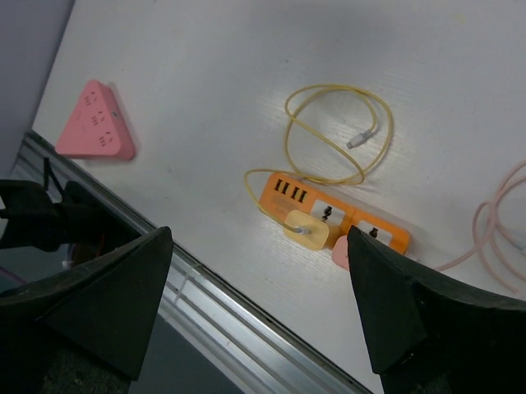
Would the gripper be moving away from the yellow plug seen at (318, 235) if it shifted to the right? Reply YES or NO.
NO.

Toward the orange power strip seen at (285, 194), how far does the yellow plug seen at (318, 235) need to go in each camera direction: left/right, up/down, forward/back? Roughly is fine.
Left by 3 centimetres / up by 4 centimetres / forward by 6 centimetres.

